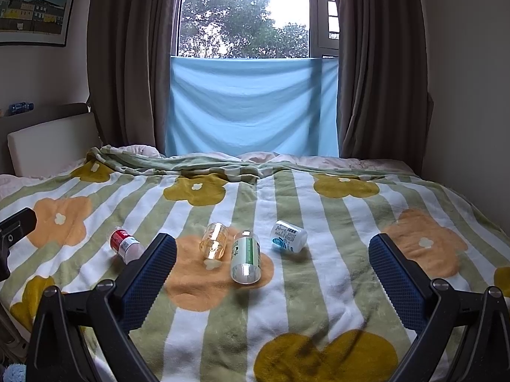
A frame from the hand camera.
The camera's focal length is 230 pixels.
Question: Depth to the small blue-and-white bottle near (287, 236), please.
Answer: Somewhere near 52.2 centimeters.

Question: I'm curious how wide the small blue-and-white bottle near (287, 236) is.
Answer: Around 9.2 centimeters, I'd say.

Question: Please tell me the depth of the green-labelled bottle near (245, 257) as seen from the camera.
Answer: I'd estimate 42.7 centimeters.

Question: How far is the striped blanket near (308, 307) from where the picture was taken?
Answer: 36.3 centimeters or so.

